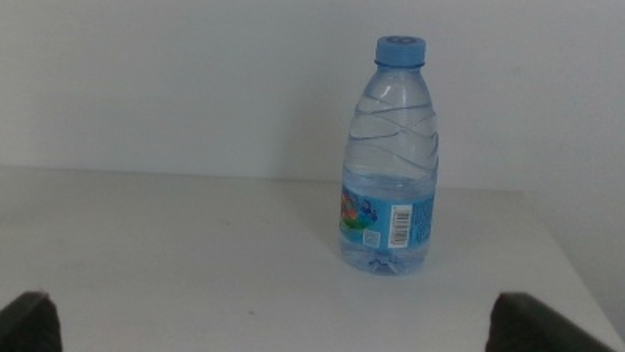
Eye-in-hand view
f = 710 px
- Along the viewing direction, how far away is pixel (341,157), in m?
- 0.661 meters
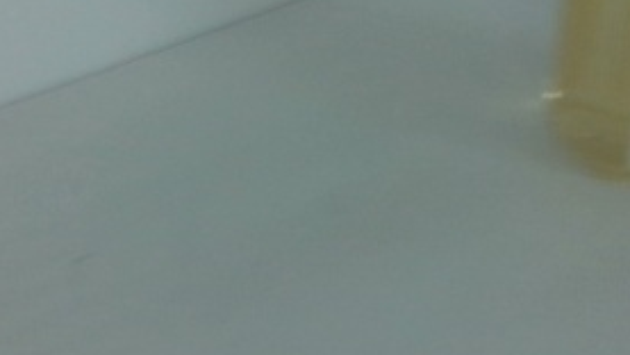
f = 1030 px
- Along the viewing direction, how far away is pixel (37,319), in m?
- 0.441 meters
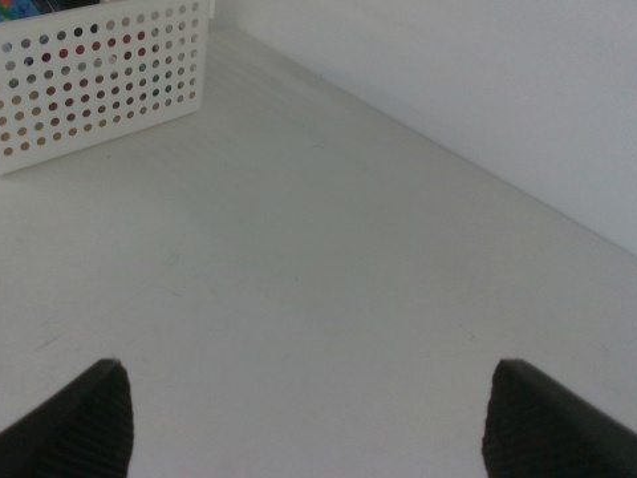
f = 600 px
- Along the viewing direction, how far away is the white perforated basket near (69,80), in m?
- 0.530 meters
